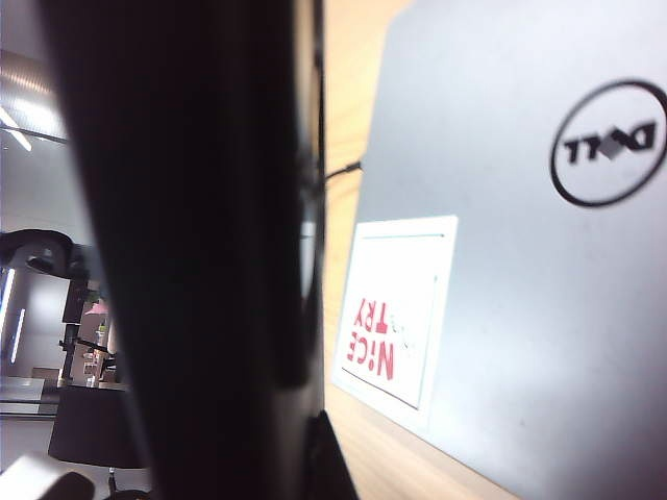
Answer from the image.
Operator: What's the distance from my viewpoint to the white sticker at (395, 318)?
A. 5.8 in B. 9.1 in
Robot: B. 9.1 in
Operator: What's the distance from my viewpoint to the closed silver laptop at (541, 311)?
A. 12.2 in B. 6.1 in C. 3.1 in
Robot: B. 6.1 in
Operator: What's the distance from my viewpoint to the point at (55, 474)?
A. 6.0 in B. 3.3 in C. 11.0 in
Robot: A. 6.0 in
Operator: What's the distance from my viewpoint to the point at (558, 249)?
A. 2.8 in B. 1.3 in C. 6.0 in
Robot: C. 6.0 in
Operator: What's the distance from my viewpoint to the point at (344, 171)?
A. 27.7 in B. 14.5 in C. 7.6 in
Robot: B. 14.5 in
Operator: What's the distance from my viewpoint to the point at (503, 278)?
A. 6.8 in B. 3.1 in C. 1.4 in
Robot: A. 6.8 in
